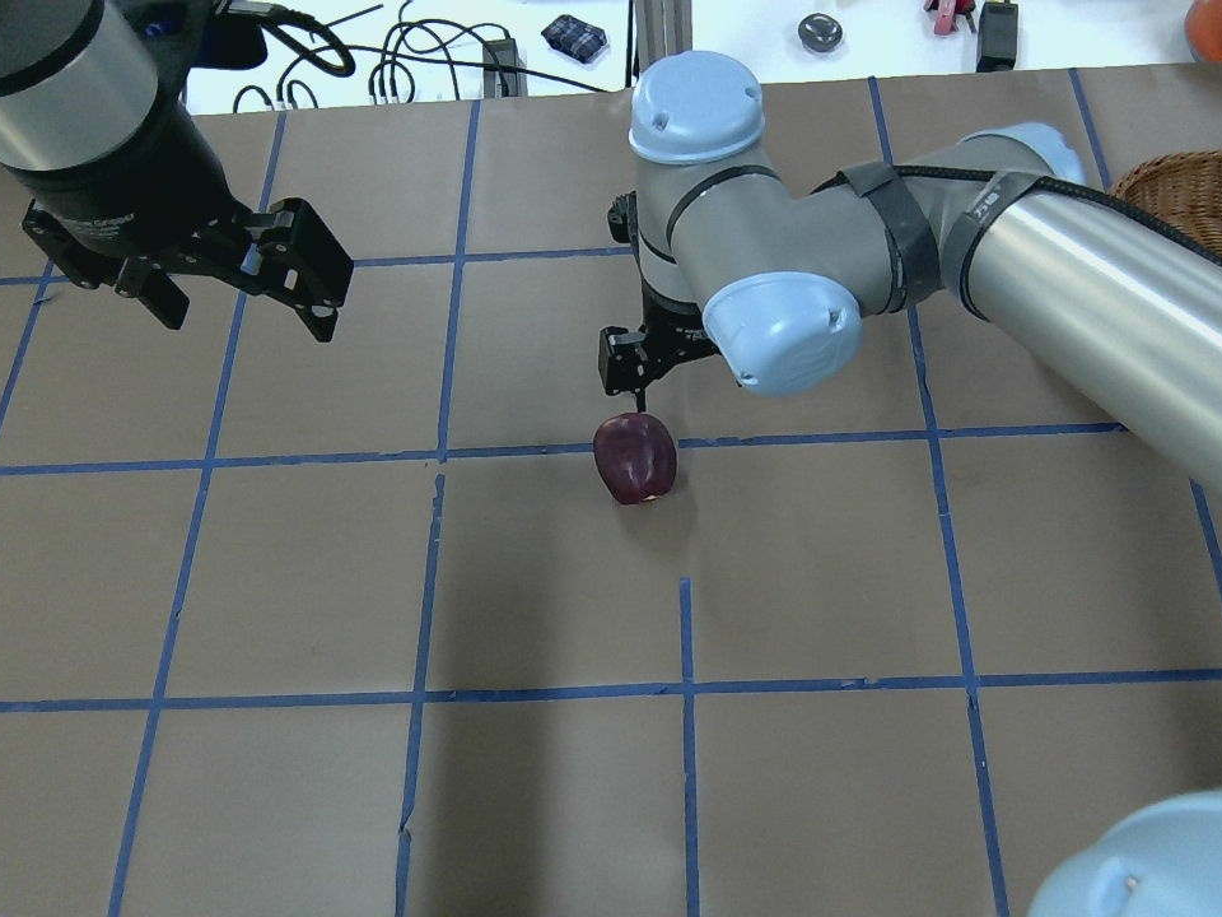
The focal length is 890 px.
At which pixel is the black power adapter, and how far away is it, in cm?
(996, 45), 115.4 cm
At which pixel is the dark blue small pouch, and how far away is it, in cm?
(575, 38), 120.9 cm
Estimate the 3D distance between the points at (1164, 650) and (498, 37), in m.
1.091
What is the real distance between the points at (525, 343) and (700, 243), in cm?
48.6
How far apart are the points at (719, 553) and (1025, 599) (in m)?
0.278
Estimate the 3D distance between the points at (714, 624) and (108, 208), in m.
0.572
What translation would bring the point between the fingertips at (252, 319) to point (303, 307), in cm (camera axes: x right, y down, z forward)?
4.8, 0.1, -4.5
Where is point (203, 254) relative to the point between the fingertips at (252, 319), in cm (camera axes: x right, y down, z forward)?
1.7, -1.8, -8.9
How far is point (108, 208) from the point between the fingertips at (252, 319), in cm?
15.1
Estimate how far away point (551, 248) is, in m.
0.990
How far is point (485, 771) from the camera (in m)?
0.768
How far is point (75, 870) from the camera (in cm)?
74.8
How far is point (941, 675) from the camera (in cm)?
77.7
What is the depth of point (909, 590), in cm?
81.1
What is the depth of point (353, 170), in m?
1.054
